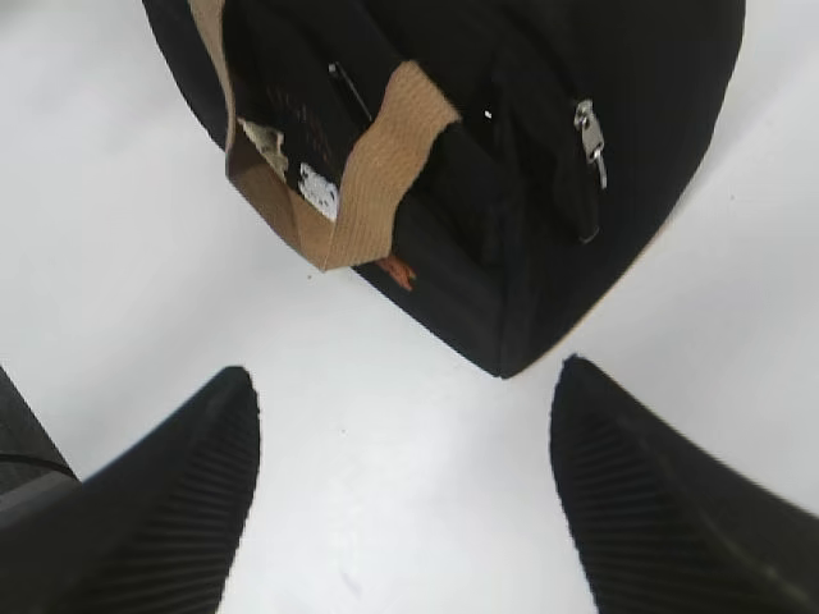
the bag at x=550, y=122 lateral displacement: 51 millimeters to the right.
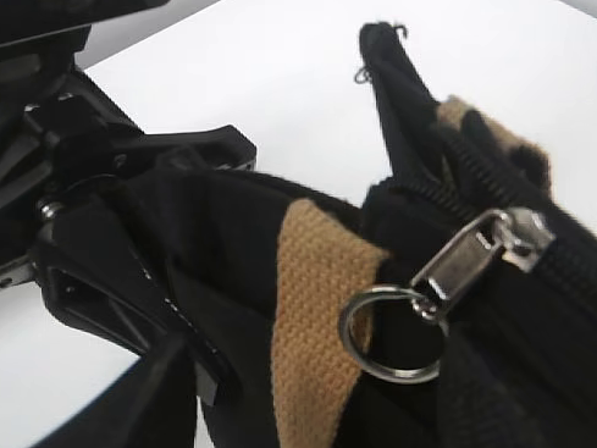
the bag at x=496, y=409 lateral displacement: 26 millimeters to the right.
